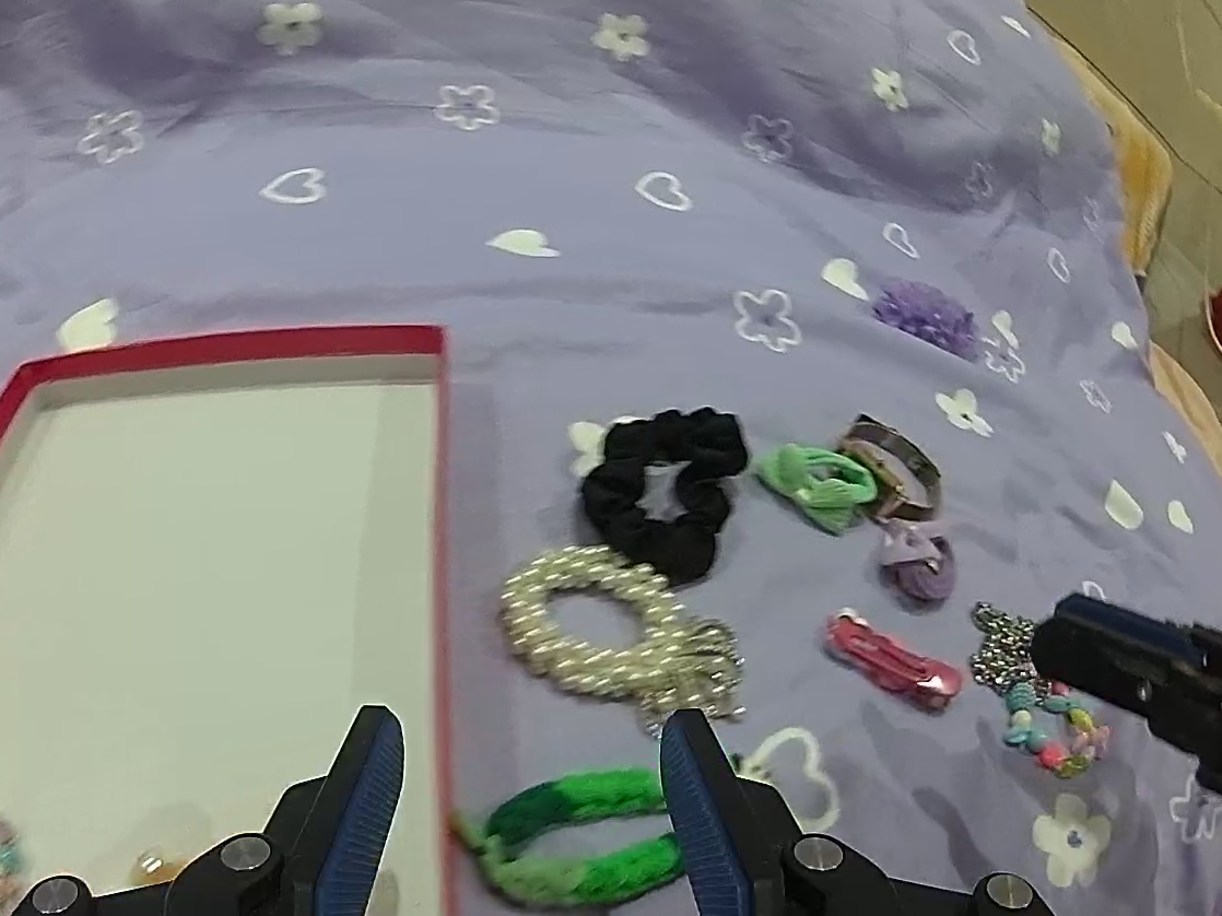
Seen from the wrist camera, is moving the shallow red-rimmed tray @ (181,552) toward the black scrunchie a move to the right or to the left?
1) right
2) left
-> 1)
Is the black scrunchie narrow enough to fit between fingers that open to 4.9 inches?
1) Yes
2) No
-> 1)
